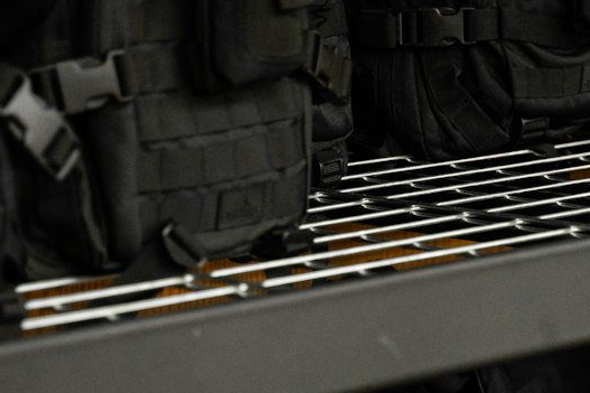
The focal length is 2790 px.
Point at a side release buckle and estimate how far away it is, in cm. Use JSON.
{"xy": [38, 128], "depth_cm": 174.8}
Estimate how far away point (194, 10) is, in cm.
180.6
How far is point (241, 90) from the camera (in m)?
1.85
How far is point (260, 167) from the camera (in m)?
1.87
